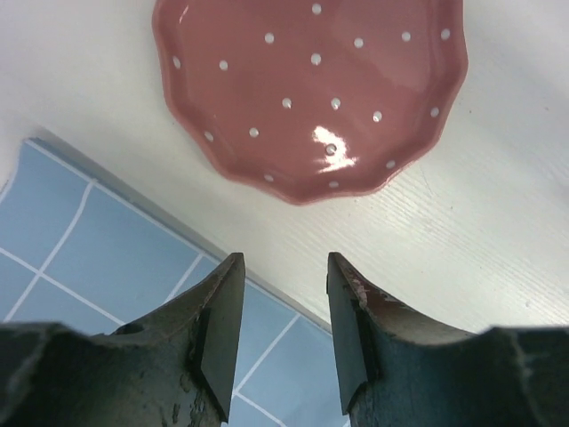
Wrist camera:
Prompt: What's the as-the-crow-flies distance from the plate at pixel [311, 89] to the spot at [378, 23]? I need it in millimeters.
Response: 64 millimeters

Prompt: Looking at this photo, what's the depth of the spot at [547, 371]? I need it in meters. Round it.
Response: 0.03 meters

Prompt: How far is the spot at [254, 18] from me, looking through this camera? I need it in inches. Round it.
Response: 9 inches

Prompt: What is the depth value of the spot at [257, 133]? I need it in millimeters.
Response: 234 millimeters

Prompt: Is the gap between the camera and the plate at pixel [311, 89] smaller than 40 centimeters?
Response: yep

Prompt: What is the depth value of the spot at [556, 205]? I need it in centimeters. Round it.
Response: 27 centimeters

